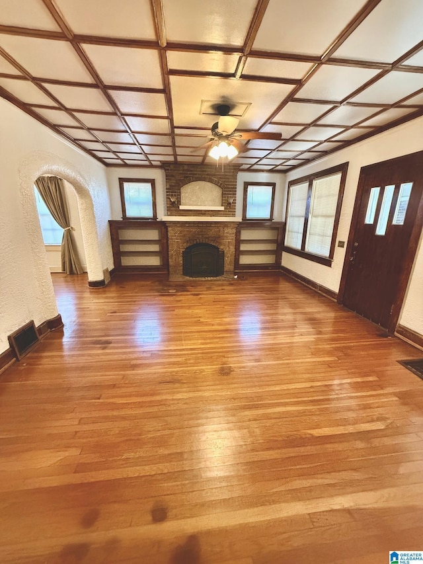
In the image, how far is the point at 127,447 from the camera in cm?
152

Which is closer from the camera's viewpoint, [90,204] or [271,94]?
[271,94]

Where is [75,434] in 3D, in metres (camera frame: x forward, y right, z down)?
(1.61, -0.98, 1.10)

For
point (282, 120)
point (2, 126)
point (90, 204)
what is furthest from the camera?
point (90, 204)

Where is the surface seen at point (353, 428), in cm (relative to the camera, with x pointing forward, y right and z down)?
(168, 107, 111)

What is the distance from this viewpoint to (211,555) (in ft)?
3.39

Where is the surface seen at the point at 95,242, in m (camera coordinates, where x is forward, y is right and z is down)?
(4.72, -2.46, -0.84)

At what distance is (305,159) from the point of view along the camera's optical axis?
4.73 m

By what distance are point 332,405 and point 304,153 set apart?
14.3 feet

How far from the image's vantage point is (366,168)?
3396 millimetres

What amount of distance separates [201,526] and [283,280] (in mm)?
5028

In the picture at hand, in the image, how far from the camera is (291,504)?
4.03ft

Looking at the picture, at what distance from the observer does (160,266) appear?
243 inches

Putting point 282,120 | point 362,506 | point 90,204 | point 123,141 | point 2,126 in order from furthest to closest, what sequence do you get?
1. point 90,204
2. point 123,141
3. point 282,120
4. point 2,126
5. point 362,506

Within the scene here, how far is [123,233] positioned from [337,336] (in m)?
5.37

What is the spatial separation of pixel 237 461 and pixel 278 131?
392 cm

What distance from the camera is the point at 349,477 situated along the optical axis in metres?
1.36

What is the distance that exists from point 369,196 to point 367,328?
77.8 inches

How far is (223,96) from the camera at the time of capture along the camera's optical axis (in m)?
2.37

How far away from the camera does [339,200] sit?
3.98 metres

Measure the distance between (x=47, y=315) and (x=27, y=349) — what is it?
0.56 metres

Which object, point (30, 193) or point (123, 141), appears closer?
point (30, 193)
